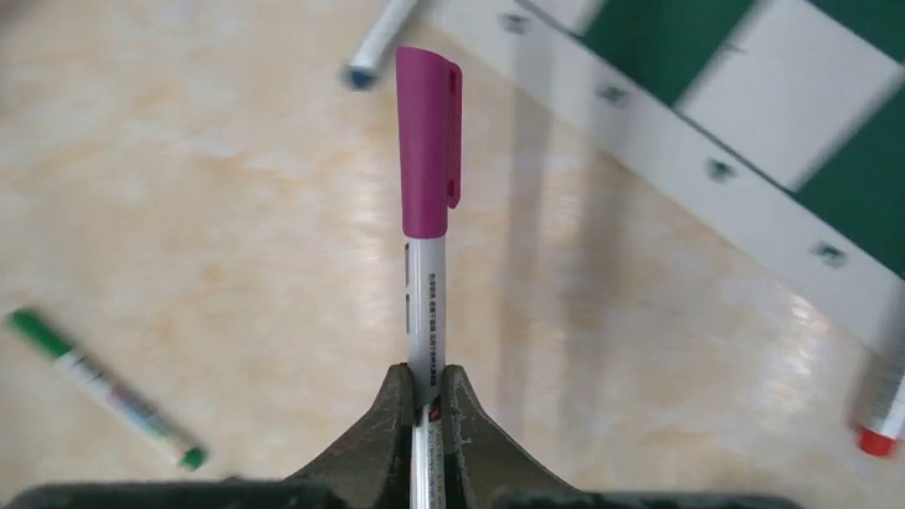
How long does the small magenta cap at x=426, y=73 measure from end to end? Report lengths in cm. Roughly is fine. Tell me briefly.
Roughly 4 cm at its longest.

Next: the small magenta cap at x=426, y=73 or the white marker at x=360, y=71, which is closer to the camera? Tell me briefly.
The small magenta cap is nearer.

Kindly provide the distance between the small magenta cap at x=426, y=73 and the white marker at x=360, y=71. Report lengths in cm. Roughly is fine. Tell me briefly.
Around 7 cm.

